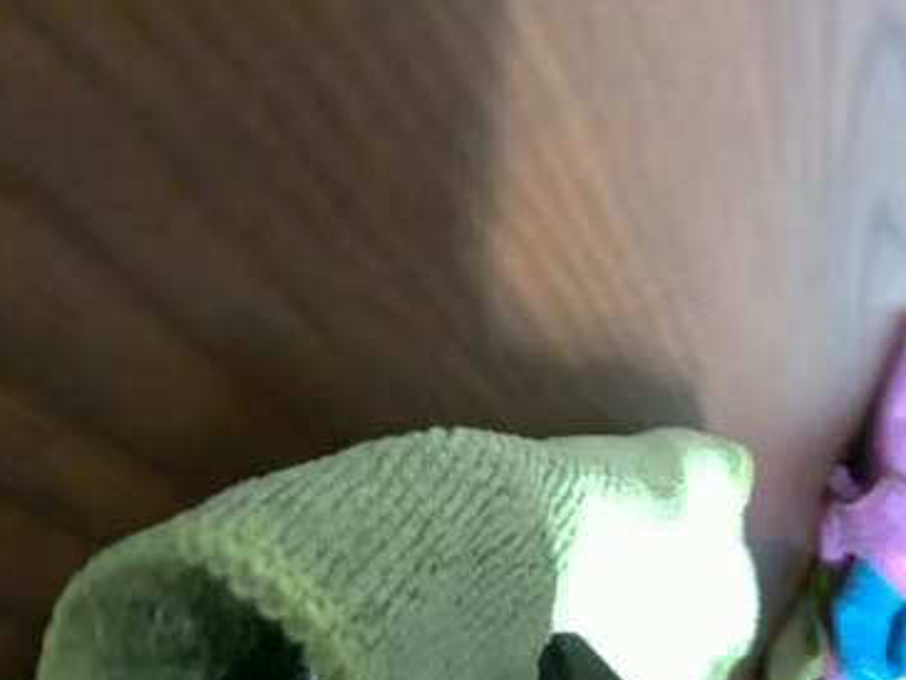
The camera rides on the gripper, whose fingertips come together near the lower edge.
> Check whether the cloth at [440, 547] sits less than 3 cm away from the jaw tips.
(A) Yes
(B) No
(A) Yes
